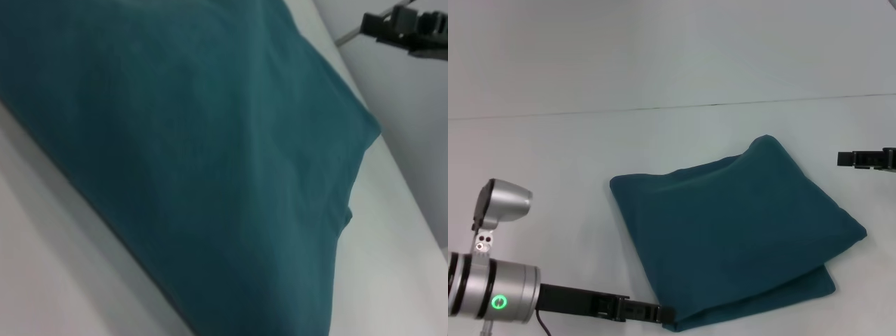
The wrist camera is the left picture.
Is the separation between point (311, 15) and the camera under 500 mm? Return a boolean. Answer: False
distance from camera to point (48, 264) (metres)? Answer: 0.168 m, roughly.
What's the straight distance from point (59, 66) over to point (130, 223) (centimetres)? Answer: Straight line: 6.8 cm.
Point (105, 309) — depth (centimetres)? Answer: I'd say 17.9 cm.
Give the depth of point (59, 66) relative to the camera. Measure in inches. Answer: The depth is 7.0 in.
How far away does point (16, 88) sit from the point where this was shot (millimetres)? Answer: The depth is 178 mm.
